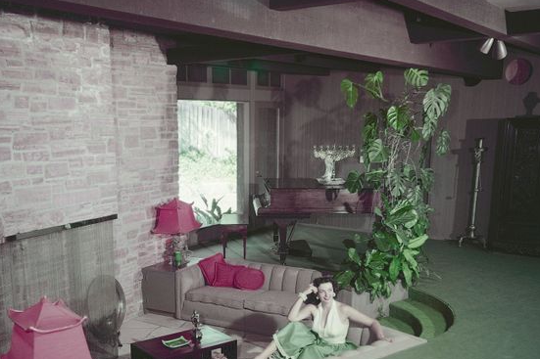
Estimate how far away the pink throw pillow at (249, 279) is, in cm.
725.0
